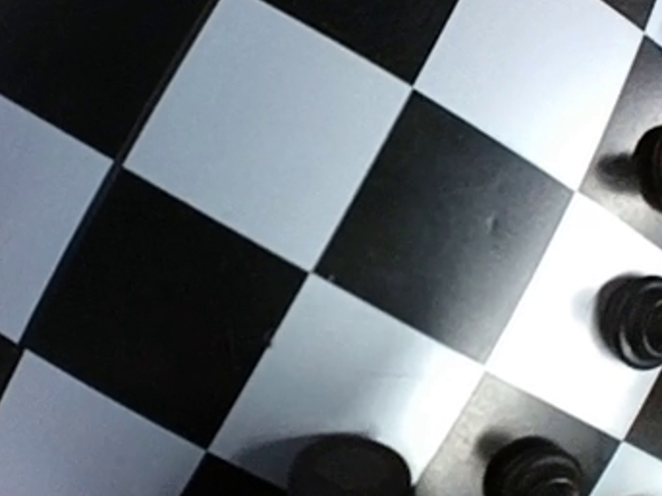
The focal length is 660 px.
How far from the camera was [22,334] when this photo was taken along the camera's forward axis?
92mm

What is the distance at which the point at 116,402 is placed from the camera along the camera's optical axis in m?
0.094

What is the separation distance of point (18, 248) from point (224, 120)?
0.119ft

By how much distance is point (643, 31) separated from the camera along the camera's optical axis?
10.2cm

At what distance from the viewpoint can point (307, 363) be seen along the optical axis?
98 millimetres

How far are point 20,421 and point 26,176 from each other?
0.038 m

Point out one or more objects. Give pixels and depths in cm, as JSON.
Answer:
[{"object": "board", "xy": [253, 122], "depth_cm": 9.4}]

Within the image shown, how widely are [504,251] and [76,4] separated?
76mm

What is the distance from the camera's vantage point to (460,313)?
101 millimetres

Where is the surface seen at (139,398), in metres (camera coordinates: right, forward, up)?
(-0.028, 0.095, -0.023)

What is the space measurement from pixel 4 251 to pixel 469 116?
0.073 meters

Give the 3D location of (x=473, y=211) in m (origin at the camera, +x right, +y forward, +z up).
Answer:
(0.022, 0.100, 0.005)

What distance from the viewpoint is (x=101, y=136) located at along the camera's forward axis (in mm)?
92

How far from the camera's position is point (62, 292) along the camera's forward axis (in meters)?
0.092

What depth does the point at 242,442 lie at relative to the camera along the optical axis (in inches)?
3.83
